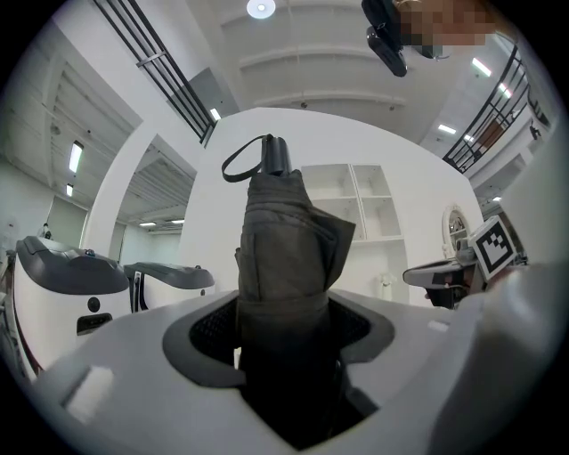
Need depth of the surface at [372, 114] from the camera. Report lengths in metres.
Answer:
3.34 meters.
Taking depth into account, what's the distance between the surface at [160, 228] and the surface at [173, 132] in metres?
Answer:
4.85 meters.
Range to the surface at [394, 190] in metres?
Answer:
1.07 meters.
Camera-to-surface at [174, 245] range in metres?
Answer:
4.00 meters.
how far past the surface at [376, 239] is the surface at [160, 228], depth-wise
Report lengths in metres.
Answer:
3.44 meters.
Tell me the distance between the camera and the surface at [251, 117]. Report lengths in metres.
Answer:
1.86 meters.
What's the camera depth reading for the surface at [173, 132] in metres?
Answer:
1.16 meters.
